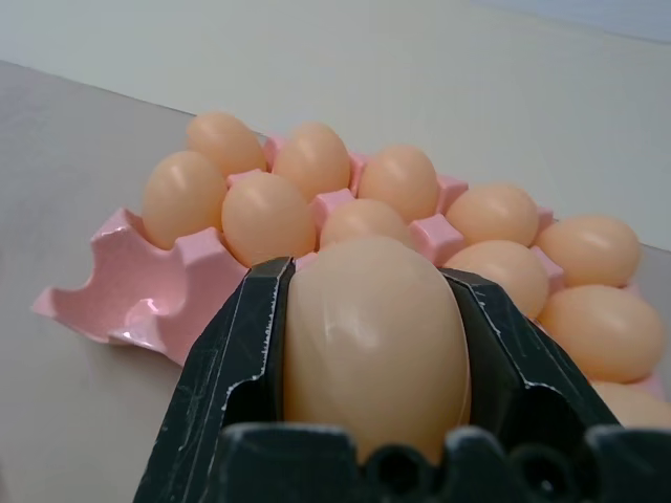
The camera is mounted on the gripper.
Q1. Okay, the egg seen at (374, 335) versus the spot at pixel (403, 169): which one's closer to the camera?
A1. the egg seen at (374, 335)

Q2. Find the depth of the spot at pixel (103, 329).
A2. approximately 0.163 metres

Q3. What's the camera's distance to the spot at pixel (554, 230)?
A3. approximately 0.196 metres

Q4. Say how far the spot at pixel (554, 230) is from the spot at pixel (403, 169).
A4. approximately 0.077 metres

